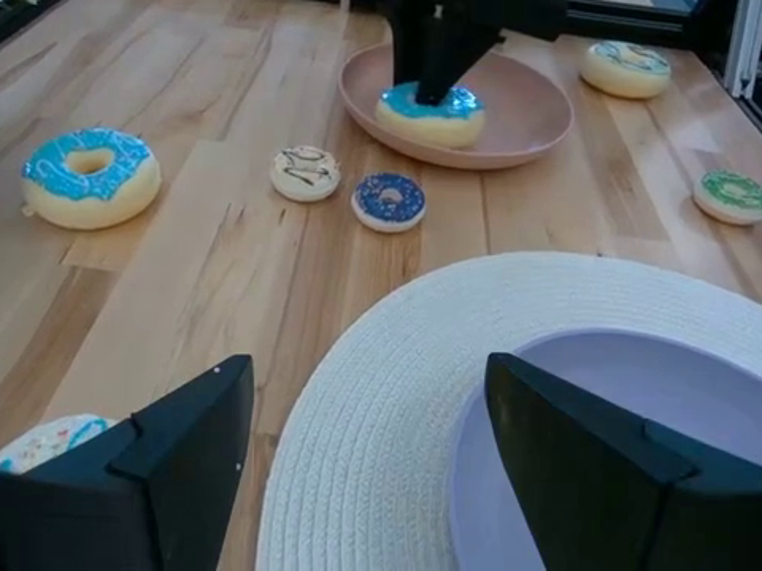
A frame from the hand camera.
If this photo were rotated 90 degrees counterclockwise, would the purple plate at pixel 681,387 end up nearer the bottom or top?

top

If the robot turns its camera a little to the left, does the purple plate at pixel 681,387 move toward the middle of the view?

no

